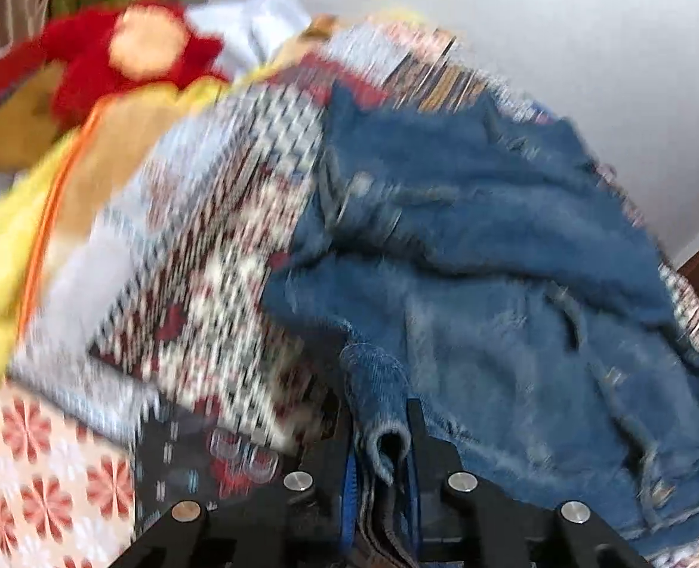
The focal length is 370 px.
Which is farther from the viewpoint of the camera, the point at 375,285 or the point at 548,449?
the point at 375,285

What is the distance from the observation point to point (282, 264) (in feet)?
0.906

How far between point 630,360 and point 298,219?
32.3 centimetres

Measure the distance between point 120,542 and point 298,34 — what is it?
2.437ft

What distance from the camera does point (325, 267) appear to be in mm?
265

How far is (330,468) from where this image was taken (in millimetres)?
80

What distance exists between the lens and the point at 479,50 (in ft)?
4.114

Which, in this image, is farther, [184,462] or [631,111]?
[631,111]

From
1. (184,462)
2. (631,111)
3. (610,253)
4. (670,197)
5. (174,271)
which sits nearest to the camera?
(184,462)

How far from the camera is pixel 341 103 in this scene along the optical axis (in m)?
0.356

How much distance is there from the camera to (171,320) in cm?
22.9

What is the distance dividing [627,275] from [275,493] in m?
0.406

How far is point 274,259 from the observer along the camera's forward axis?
0.276 metres

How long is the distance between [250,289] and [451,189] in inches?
7.81

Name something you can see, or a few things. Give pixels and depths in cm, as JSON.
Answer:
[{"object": "red plush toy", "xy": [136, 54], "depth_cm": 34.2}, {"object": "patterned patchwork bedspread", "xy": [214, 245], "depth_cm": 26.2}, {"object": "blue denim jacket", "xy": [489, 293], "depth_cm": 26.9}]

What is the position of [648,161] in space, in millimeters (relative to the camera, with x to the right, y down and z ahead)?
(1534, -701, 1371)

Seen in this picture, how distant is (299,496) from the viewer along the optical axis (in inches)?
2.74

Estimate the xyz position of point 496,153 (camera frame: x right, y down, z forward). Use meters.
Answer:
(0.164, -0.153, 0.377)
